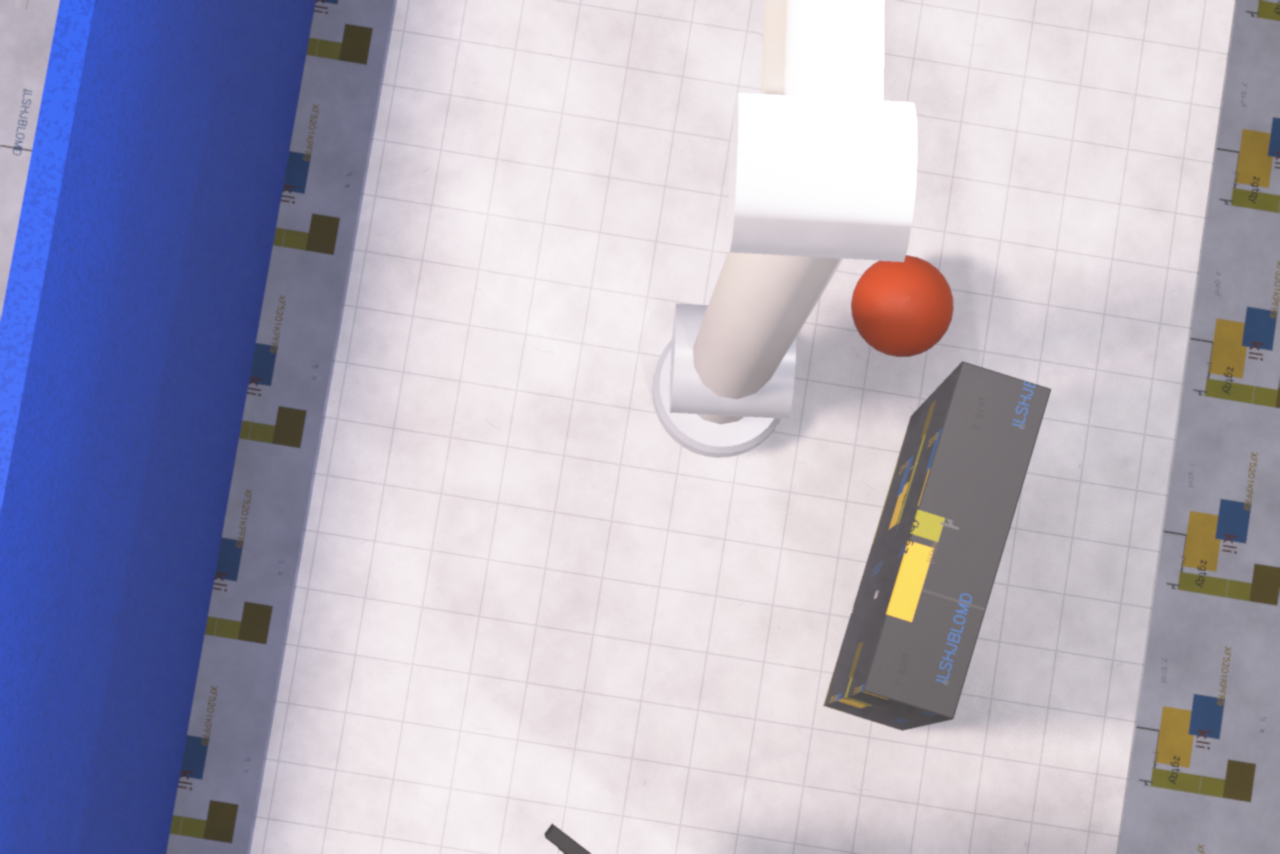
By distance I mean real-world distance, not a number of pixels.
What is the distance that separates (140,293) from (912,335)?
54.2 cm

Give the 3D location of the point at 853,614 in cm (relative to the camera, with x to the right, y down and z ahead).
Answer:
(13.8, 12.1, 208.0)

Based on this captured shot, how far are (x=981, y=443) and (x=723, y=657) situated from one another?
1.034ft

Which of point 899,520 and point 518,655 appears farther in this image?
point 518,655

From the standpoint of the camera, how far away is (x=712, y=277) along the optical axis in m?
2.129

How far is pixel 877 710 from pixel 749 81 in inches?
17.60

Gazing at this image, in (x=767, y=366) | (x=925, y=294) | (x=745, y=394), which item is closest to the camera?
(x=767, y=366)

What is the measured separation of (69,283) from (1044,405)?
58.5cm

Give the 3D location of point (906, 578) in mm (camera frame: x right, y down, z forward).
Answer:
(153, 87, 1845)

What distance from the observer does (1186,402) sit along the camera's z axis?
3002 millimetres

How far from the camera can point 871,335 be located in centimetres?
208.0

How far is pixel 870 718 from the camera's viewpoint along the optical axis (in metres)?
2.071

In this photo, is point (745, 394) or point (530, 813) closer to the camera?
point (745, 394)

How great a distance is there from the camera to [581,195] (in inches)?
83.96

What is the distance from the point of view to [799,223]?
1324 millimetres

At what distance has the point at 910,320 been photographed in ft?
6.775

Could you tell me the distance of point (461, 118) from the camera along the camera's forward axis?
2136 mm
